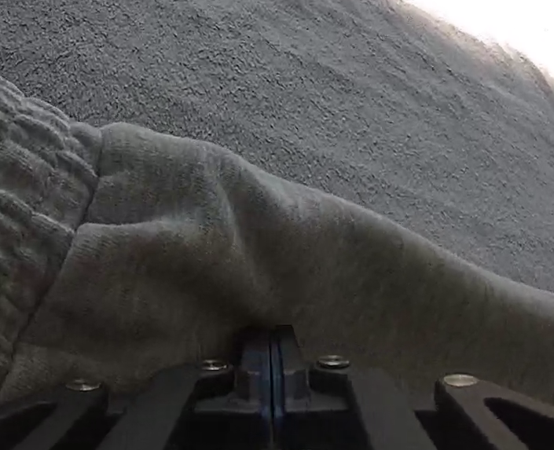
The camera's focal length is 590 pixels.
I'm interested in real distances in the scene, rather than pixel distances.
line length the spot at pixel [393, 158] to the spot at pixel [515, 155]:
4.3 in
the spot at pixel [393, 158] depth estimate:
10.2 in
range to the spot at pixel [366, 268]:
6.2 in
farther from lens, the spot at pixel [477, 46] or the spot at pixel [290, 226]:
the spot at pixel [477, 46]
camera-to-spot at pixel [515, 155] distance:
12.7 in
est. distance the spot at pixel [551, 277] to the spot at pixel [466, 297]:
4.9 in
